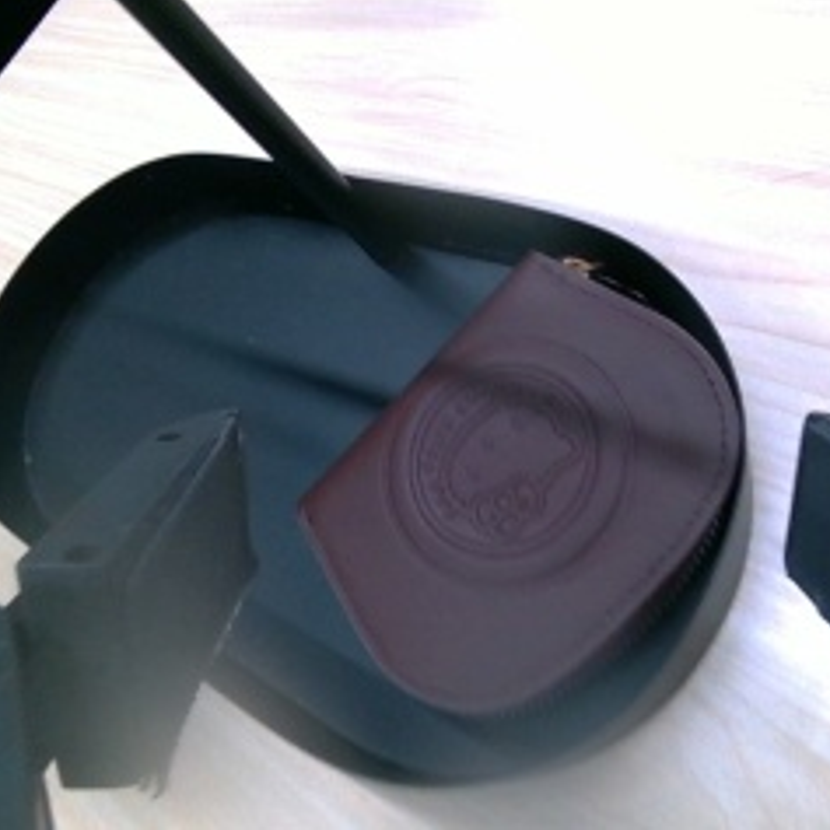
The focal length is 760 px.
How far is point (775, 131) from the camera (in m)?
0.228
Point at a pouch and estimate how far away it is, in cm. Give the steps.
Position in the image: (586, 516)
Edge pixels: (377, 661), (681, 331)
Apparent size = sqrt((681 - 377)**2 + (661 - 331)**2) = 449 px
Actual size ~ 10.6 cm
Distance = focal length * actual size / apparent size = 760 * 10.6 / 449 = 17.9 cm
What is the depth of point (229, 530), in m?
0.093
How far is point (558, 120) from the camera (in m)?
0.265
